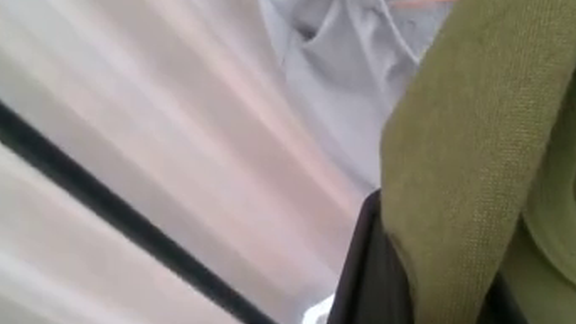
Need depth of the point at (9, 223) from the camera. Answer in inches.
approximately 43.1 in
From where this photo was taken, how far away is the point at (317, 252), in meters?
approximately 1.383 m
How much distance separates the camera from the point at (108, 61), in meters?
approximately 1.025 m
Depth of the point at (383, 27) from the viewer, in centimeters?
approximately 46.4 cm
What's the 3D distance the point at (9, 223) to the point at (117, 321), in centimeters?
approximately 33.6 cm
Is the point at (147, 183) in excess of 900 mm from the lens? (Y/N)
Y
